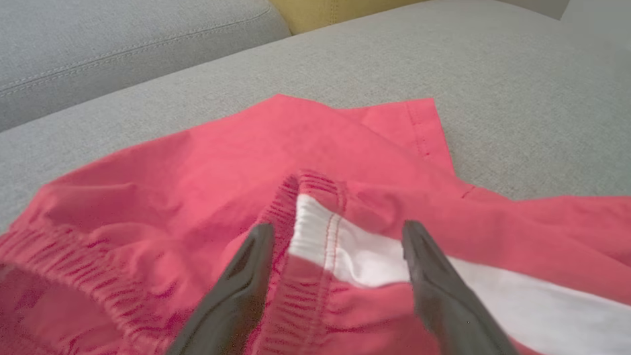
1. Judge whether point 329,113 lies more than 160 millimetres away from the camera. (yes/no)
Yes.
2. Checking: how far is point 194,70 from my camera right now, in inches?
Depth: 12.4 inches.
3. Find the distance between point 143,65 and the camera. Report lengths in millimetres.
Depth: 433 millimetres.
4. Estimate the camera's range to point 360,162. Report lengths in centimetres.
Around 17.8 centimetres.
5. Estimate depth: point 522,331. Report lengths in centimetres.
The camera is 11.7 centimetres from point 522,331.
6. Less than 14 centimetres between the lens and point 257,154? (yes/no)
No.
